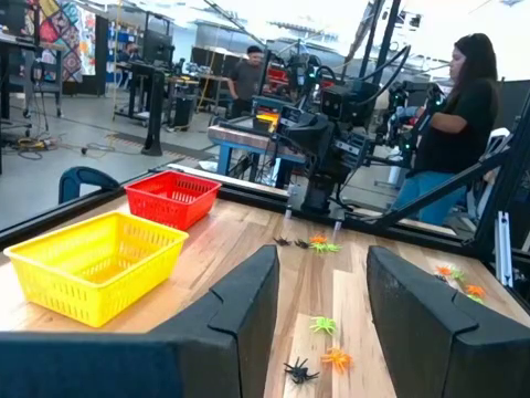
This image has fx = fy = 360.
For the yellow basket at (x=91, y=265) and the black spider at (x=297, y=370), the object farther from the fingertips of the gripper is the yellow basket.
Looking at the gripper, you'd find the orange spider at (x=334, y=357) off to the right in this shot.
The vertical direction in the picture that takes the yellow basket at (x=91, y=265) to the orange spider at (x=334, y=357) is down.
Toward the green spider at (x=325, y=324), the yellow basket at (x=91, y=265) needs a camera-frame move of 281 millimeters right, 69 millimeters down and 2 millimeters back.
